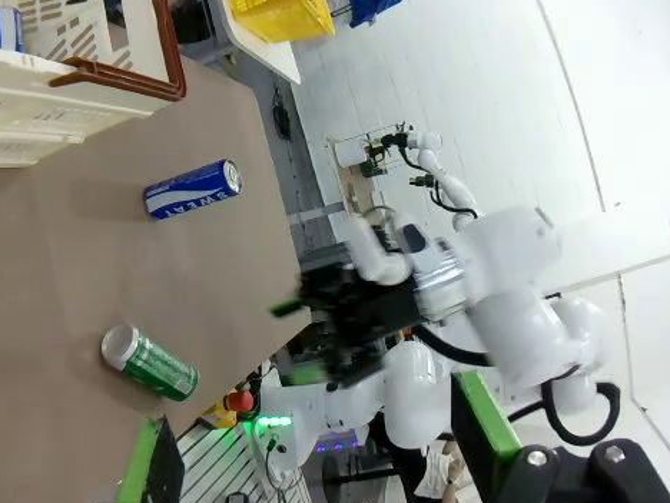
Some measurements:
Ranked by vertical place in the image, with rank 1 nearest the top edge, which of the blue can at pixel (212, 184) or the green can at pixel (129, 351) has the lower-numbered rank?
(A) the green can
(B) the blue can
B
I want a half-size crop that excludes the green can at pixel (129, 351). Which half do I discard, right or left?
(A) right
(B) left
B
